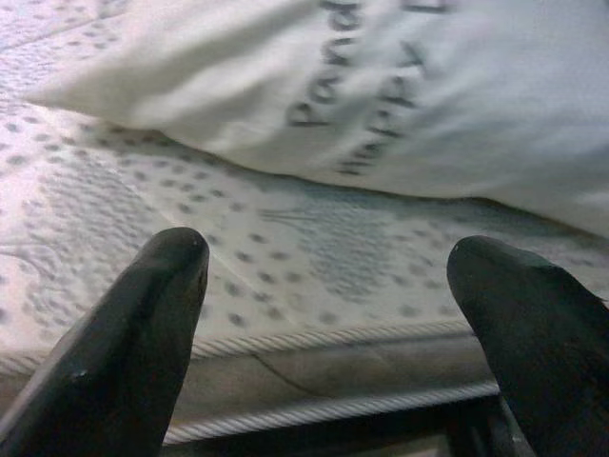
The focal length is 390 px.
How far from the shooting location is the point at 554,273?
0.246ft

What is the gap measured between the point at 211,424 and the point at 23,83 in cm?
26.4

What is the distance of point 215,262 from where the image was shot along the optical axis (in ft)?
0.750

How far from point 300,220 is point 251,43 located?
0.112 m

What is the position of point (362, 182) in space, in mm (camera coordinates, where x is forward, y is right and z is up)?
(254, 34, 31)

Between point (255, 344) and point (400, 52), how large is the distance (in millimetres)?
172

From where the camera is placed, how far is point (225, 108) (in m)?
0.215

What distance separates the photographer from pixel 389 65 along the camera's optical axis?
0.648 ft

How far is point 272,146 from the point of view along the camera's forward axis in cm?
22.8

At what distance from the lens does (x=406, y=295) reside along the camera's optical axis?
250mm

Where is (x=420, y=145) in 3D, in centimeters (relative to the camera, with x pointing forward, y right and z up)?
(22.1, 6.3, 4.9)

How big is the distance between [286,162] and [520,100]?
0.134 meters

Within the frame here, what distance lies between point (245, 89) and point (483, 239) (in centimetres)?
15.5

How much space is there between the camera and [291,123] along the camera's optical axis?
0.702ft

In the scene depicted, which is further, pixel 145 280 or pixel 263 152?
pixel 263 152

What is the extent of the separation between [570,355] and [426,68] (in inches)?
6.74

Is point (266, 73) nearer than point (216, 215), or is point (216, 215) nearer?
point (266, 73)

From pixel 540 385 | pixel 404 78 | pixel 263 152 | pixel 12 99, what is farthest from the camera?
pixel 12 99

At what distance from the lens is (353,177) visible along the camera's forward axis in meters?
0.249

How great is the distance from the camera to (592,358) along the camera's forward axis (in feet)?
0.195

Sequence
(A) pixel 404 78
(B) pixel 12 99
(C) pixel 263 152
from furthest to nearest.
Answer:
(B) pixel 12 99
(C) pixel 263 152
(A) pixel 404 78

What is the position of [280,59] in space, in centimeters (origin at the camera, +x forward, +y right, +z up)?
(19.9, -1.5, 8.8)
